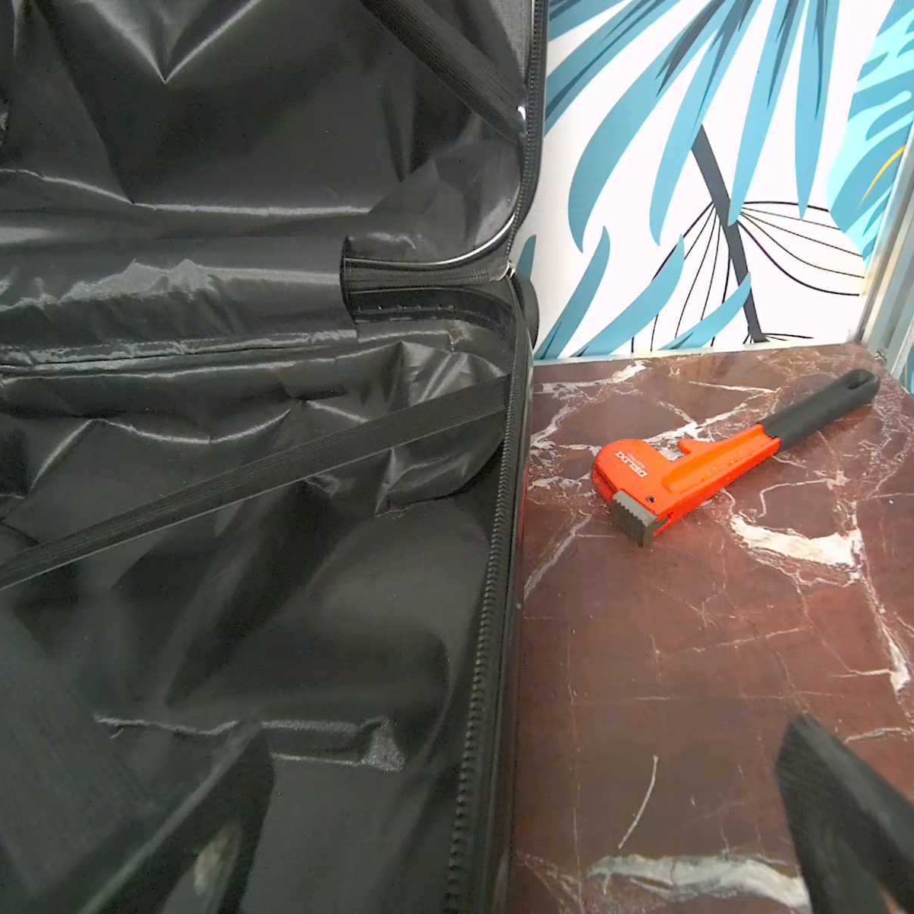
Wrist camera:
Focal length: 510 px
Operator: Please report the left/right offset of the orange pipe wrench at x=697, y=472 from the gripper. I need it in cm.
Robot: Right 10.1 cm
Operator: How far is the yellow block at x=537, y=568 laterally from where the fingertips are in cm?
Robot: There isn't a yellow block in this view.
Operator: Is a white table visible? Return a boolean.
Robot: False
